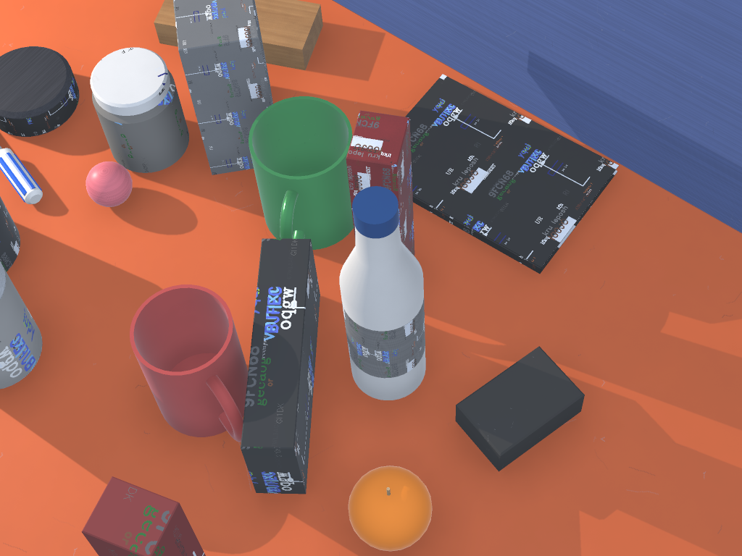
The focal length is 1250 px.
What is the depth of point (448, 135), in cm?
111.6
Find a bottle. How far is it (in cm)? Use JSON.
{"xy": [382, 301], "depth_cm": 86.9}
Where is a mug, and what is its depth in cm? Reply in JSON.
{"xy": [188, 344], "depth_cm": 100.3}
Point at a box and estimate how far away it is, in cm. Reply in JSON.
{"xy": [224, 75], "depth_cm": 100.8}
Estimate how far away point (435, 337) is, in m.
1.022
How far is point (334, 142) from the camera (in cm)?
106.2
